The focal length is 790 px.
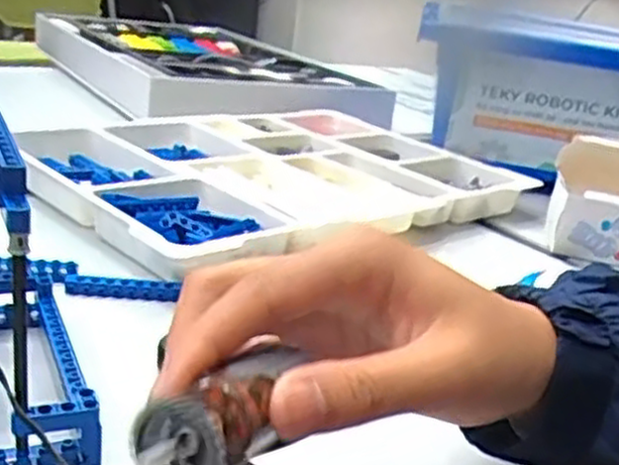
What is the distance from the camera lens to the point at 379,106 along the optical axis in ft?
2.991

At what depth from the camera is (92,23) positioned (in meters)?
1.127

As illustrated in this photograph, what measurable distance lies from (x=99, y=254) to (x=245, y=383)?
32.1 centimetres

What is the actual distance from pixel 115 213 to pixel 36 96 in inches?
25.13

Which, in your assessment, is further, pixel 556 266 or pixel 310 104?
pixel 310 104

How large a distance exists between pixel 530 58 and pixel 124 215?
0.424 m

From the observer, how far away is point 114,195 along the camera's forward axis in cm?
50.3

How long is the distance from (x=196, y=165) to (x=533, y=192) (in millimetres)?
288

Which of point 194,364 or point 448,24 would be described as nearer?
point 194,364

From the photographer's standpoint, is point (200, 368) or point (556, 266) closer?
point (200, 368)

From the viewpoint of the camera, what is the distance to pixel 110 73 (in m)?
0.887

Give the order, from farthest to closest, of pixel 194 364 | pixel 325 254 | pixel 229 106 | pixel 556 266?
pixel 229 106
pixel 556 266
pixel 325 254
pixel 194 364

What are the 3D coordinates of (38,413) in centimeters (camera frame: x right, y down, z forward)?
(-9.9, 6.6, 28.8)

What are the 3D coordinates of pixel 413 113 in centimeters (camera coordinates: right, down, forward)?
(14.2, -16.2, 109.2)

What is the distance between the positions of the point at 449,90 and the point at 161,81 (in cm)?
26.9

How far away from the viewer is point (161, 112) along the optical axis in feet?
2.338

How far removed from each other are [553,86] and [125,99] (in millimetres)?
430

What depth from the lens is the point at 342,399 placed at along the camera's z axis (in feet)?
0.731

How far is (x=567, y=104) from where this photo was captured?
2.364ft

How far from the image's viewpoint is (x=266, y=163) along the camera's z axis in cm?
63.6

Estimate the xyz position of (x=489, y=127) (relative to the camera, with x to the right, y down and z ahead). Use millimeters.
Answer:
(167, -97, 741)

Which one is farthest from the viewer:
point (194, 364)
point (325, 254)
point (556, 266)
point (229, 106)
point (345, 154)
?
point (229, 106)

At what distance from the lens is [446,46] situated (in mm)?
730
